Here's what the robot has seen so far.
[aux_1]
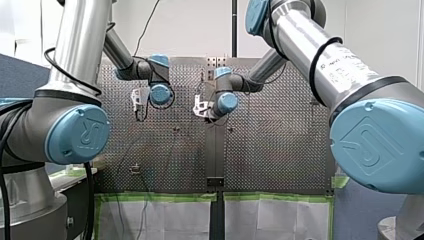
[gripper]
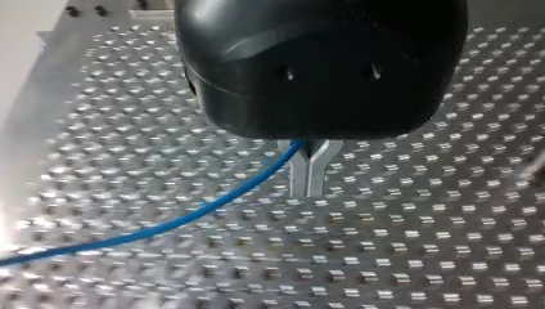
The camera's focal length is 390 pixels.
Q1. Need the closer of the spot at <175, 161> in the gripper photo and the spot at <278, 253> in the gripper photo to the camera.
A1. the spot at <278, 253> in the gripper photo

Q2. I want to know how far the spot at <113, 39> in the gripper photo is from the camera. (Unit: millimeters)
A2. 372 millimetres

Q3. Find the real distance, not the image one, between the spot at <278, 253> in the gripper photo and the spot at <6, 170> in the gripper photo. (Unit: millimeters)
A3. 218 millimetres

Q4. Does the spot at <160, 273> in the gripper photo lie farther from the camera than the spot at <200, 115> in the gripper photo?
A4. no

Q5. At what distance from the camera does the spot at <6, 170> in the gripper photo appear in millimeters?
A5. 299 millimetres

